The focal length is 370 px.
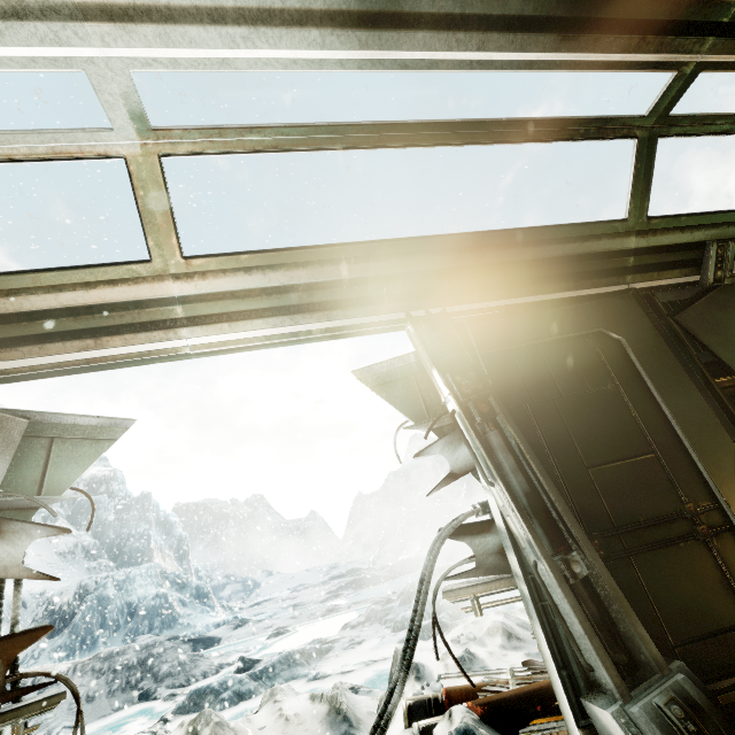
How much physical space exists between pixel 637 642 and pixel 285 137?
340 cm

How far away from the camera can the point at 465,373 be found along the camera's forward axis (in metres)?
2.42

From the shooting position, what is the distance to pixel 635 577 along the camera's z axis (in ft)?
7.06

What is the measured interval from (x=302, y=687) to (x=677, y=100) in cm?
1184

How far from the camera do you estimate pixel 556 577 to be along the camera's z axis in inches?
75.0

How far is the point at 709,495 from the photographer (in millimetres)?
2365

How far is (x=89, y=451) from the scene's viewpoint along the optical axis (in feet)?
9.97

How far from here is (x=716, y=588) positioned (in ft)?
6.98

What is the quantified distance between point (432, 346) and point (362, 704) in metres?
5.54

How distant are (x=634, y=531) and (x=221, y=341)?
9.65 ft

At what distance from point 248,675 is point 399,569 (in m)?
29.0

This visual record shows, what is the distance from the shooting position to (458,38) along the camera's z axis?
6.72ft

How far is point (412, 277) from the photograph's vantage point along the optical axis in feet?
9.00

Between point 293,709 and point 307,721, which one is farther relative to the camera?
point 293,709

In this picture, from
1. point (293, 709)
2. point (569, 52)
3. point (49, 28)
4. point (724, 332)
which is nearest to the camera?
point (49, 28)

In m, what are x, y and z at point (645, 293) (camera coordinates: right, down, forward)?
(2.45, -0.65, 3.23)

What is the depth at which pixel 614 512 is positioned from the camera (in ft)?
7.59

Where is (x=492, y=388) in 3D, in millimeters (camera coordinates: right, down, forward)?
(821, 140, 2420)

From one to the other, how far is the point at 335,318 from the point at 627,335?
228cm

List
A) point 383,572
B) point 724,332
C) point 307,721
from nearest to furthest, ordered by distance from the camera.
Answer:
point 724,332, point 307,721, point 383,572

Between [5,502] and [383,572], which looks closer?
[5,502]

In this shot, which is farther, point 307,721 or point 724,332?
point 307,721

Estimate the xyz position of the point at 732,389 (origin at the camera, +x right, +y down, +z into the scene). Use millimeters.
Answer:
(2856, 175, 2879)
